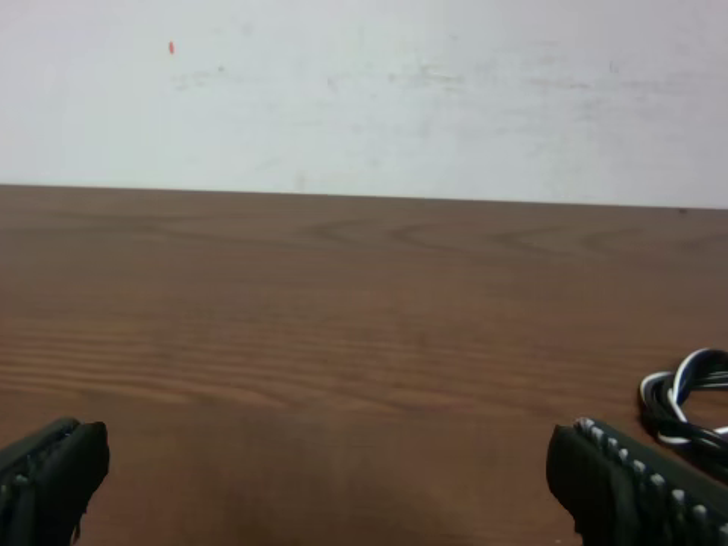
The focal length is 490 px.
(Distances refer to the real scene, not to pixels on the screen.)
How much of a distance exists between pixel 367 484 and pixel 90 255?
1.176ft

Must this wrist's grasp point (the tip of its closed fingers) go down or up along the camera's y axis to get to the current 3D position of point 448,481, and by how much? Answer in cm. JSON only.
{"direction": "down", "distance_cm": 8.4}

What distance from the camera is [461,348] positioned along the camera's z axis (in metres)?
0.380

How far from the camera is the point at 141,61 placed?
0.528 meters

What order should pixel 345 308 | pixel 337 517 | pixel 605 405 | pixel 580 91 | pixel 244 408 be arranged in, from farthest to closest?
pixel 580 91 > pixel 345 308 > pixel 605 405 > pixel 244 408 > pixel 337 517

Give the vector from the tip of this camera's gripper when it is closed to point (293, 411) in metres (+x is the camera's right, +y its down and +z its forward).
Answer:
(-0.038, 0.056, 0.221)

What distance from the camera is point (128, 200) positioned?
57.8cm

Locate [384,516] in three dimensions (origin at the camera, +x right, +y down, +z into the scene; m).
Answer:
(0.010, 0.128, 0.260)

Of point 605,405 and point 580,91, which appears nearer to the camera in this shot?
point 605,405

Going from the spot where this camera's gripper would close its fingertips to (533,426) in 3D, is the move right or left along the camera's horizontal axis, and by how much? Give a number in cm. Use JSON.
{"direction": "right", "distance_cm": 11.4}

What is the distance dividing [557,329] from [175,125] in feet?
1.522

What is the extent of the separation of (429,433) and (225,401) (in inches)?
5.25

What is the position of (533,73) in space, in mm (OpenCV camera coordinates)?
(184, -218, 549)

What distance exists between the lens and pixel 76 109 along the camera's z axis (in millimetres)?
552

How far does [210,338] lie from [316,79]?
0.324 m

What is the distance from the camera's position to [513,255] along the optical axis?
51.0cm

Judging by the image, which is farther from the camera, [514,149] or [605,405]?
[514,149]

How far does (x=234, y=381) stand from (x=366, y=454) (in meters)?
0.105

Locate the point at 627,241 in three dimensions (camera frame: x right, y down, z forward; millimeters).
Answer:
(283, -34, 549)

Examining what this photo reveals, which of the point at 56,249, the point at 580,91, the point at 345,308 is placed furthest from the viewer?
the point at 580,91

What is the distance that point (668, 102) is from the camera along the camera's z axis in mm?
569

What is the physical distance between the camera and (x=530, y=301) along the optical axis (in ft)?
1.446

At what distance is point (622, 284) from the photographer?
0.471 meters

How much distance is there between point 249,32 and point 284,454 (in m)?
0.438

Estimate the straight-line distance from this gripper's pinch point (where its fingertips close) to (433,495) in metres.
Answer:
0.203

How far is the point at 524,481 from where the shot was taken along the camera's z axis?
284 millimetres

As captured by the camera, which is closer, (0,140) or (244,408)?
(244,408)
